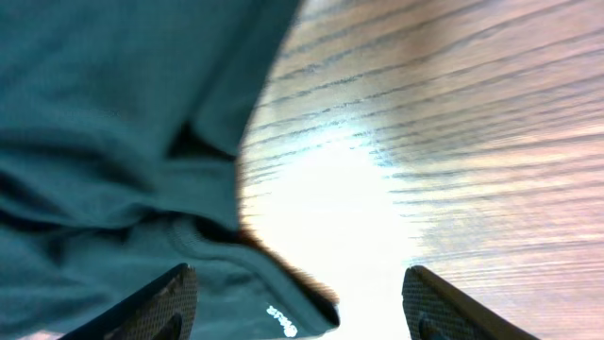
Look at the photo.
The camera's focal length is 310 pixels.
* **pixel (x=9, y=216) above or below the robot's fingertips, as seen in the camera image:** above
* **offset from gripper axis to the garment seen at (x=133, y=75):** left 8 cm, up 5 cm
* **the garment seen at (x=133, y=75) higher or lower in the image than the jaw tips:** higher
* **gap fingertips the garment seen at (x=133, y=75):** 12 cm
